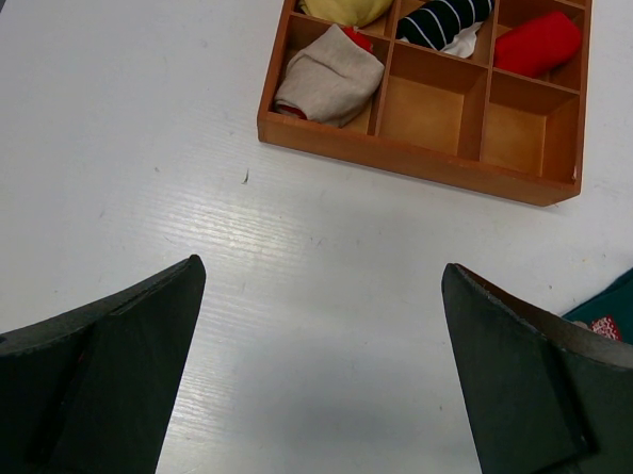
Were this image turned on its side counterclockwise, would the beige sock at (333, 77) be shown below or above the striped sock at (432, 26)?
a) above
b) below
b
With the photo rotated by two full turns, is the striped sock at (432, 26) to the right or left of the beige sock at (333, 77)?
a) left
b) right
b
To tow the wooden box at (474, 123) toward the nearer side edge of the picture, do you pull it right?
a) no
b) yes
b
